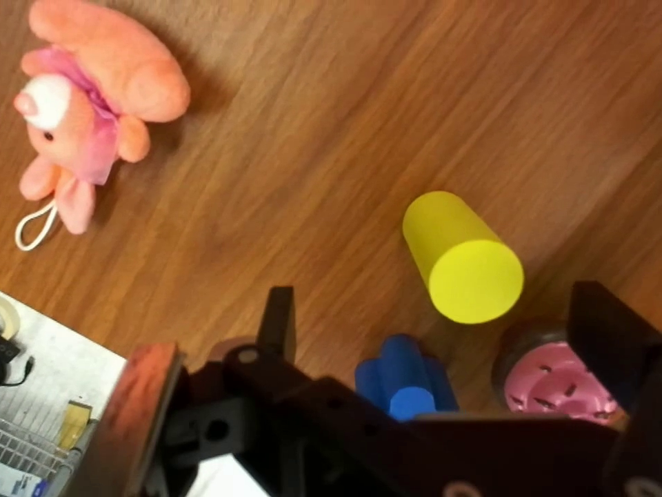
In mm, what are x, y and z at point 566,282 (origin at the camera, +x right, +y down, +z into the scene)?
(107, 16, 227)

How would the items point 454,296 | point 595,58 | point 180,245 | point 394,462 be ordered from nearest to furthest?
point 394,462 → point 454,296 → point 595,58 → point 180,245

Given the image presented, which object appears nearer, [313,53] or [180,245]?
[313,53]

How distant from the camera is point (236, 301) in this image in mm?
235

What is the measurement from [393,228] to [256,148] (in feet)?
0.221

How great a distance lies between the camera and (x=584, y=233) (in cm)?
21.9

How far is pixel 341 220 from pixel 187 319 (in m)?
0.087

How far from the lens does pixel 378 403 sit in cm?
21.0

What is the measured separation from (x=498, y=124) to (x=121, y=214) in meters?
0.163

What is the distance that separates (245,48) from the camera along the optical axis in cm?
19.4

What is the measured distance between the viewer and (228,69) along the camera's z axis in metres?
0.197

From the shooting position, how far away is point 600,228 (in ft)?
0.715

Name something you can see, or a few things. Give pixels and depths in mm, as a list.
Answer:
- yellow cylinder (459, 259): 151 mm
- blue block (403, 376): 209 mm

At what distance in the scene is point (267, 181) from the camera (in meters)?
0.214

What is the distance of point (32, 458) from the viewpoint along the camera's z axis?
3.577ft

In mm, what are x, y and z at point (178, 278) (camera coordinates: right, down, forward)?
(-69, 14, 231)

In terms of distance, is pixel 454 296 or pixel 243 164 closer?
pixel 454 296

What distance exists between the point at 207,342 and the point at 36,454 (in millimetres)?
1099
